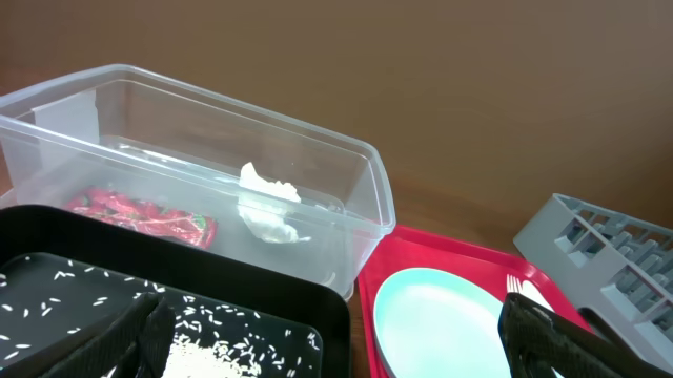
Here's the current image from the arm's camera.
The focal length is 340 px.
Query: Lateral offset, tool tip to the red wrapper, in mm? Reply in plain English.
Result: Should be 165 mm left.
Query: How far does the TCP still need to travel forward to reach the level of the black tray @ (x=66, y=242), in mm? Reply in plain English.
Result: It's 151 mm.
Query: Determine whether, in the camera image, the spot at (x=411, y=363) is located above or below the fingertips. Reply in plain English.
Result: In the camera image, the spot at (x=411, y=363) is below the fingertips.
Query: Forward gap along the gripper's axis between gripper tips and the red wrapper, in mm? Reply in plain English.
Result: 203 mm in the pointing direction.
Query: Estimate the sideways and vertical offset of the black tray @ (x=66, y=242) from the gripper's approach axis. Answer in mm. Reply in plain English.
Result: You'd move 214 mm left and 83 mm down.
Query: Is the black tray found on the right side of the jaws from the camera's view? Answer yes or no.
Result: No
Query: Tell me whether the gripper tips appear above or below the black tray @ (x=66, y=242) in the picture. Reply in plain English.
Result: The gripper tips appear below the black tray @ (x=66, y=242) in the picture.
